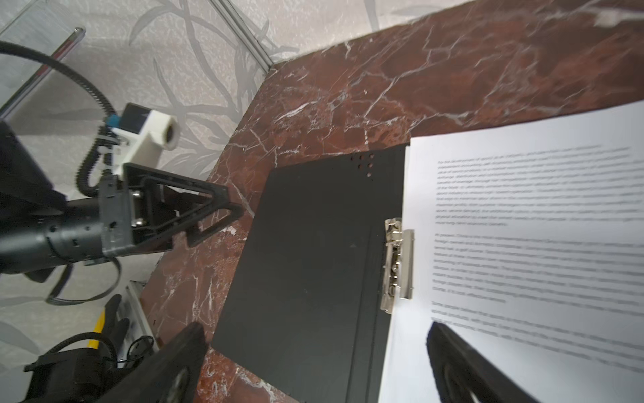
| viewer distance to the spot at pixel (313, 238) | 33 cm. |
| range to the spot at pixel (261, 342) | 31 cm. |
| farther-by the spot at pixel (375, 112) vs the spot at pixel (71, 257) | 17 cm. |
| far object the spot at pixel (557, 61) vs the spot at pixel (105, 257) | The spot at pixel (557, 61). |
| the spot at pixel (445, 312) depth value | 21 cm. |
